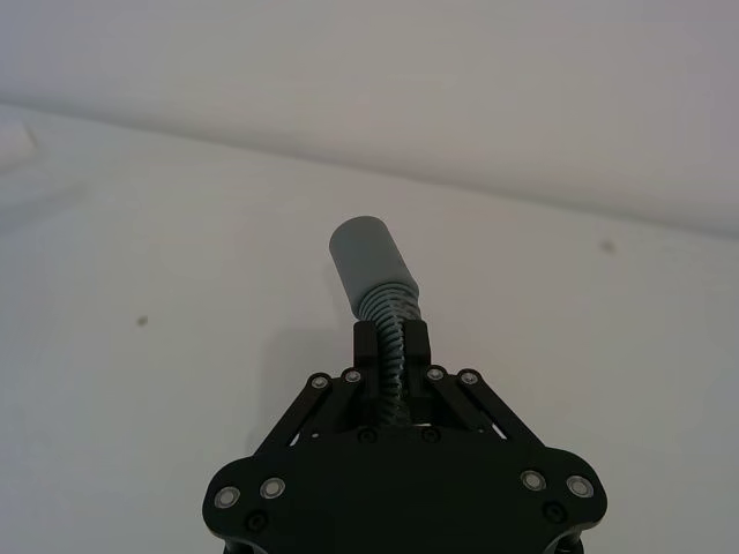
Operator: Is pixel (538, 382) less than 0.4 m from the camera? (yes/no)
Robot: Yes
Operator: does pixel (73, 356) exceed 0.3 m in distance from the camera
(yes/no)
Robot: No
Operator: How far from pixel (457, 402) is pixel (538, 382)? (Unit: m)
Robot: 0.104 m
